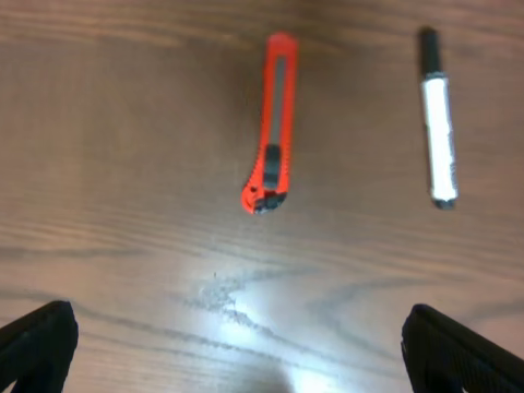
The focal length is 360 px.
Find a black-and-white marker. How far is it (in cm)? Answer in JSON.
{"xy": [436, 99], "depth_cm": 27.5}
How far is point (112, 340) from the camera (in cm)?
32.1
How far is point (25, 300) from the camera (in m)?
0.33
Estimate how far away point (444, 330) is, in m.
0.08
